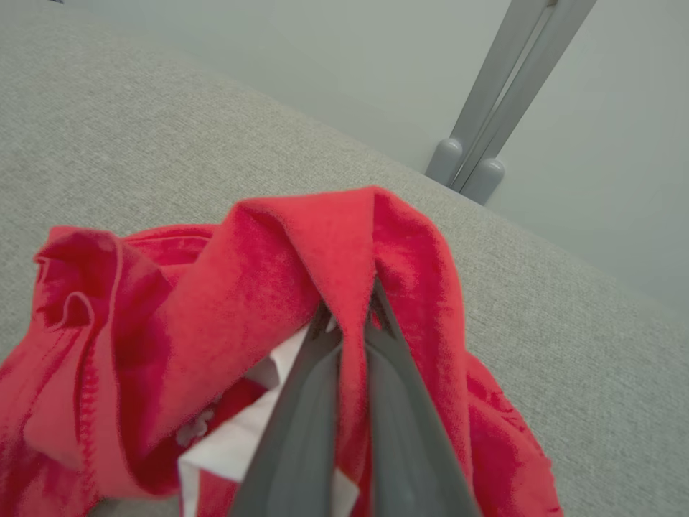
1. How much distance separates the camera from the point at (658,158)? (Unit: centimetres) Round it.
41 cm.
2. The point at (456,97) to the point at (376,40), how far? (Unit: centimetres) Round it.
14 cm.
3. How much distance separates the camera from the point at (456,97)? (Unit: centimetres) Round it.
48 cm.
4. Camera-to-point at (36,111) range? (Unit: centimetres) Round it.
23 cm.
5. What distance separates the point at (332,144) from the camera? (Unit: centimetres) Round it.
28 cm.
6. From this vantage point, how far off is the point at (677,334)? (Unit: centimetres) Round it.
23 cm.
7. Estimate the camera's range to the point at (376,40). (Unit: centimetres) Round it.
49 cm.
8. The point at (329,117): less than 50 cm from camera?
Nope.
